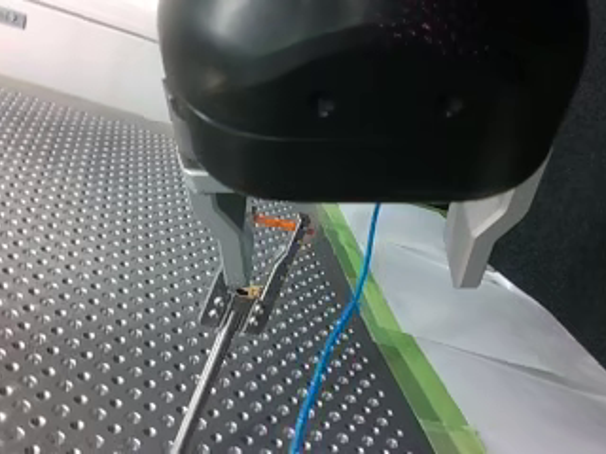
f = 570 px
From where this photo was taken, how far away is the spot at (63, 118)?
The spot at (63, 118) is at a depth of 728 mm.
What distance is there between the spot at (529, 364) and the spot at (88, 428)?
The spot at (88, 428) lies at a distance from the spot at (529, 364) of about 466 mm.
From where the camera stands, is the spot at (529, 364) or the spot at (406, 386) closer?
Between the spot at (529, 364) and the spot at (406, 386), the one that comes first in depth is the spot at (406, 386).
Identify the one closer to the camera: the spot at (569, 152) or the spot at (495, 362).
Between the spot at (569, 152) and the spot at (495, 362), the one more in the foreground is the spot at (495, 362).
